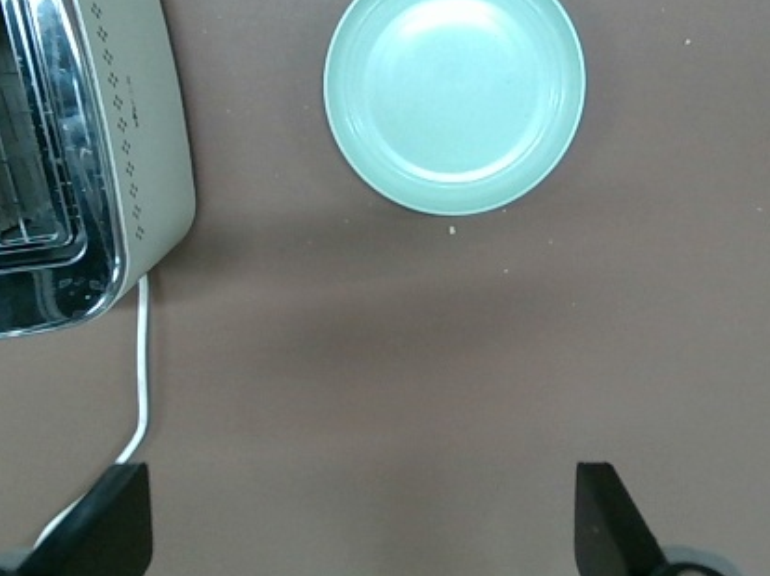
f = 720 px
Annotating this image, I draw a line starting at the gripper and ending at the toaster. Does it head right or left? left
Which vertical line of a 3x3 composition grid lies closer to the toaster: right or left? left
